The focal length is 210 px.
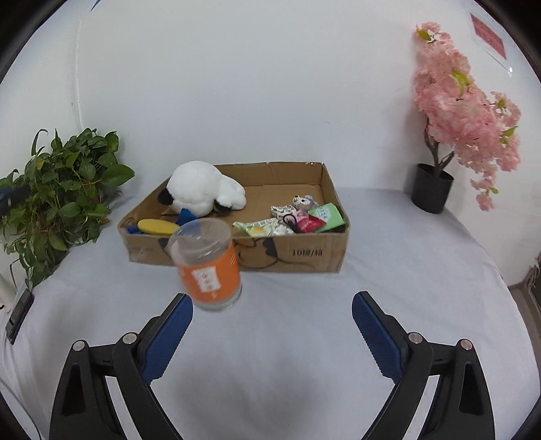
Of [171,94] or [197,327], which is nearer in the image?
[197,327]

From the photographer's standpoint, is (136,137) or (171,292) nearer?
(171,292)

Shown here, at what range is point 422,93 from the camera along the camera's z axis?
0.305m

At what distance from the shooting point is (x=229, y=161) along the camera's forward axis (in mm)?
584

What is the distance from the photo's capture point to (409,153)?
48.9 centimetres

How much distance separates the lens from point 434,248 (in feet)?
1.141

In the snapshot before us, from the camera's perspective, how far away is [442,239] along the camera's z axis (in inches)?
14.51

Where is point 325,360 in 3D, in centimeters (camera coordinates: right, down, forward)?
(6.6, 15.3, 21.5)

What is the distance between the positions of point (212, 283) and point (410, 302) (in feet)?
0.971

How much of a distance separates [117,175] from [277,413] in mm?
721

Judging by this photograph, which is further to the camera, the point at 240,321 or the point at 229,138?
the point at 229,138

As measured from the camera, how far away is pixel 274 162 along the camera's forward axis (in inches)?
22.27

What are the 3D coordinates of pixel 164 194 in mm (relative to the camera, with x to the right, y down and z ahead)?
(-245, -91, 423)

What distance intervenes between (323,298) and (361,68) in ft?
1.820

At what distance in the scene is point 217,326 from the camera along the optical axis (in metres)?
0.262

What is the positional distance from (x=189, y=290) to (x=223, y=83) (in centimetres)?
51.6

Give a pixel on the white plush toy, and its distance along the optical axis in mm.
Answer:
[203, 189], 426 mm

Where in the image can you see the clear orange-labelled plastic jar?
(207, 264)

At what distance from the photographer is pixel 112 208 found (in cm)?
60.1

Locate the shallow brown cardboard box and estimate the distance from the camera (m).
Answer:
(304, 252), 0.311 m
